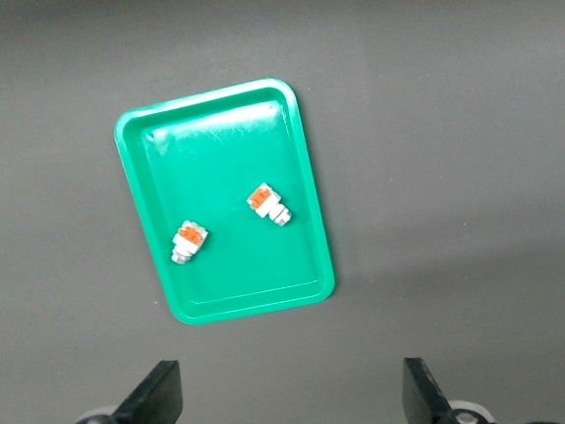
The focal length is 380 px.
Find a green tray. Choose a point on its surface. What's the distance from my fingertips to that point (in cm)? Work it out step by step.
Where the fingertips would meet: pixel (293, 384), depth: about 16.4 cm
Green tray: pixel (197, 152), depth: about 56.5 cm
Ahead = object depth - fingertip depth = 56.5 - 16.4 = 40.1 cm
Right of the fingertips: about -16.7 cm
Down from the fingertips: about -19.2 cm
Distance = sqrt(ahead^2 + right^2 + down^2) = sqrt(40.1^2 + (-16.7)^2 + (-19.2)^2) = 47.5 cm
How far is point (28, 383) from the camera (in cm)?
67.3
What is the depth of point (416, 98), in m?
0.537
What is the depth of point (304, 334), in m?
0.633
